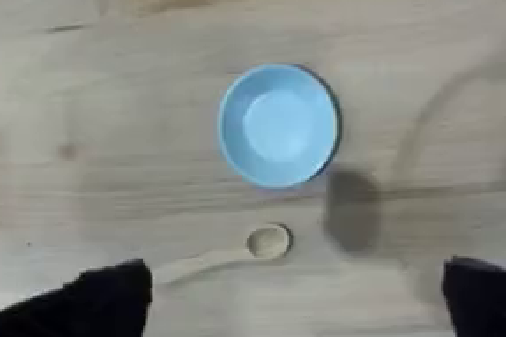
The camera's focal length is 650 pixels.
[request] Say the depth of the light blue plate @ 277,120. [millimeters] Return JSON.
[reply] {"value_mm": 420}
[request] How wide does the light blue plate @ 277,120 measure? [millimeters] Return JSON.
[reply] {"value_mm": 78}
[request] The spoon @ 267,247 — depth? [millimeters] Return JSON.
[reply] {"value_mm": 438}
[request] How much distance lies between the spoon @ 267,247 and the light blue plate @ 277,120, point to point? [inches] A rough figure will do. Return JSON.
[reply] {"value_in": 3}
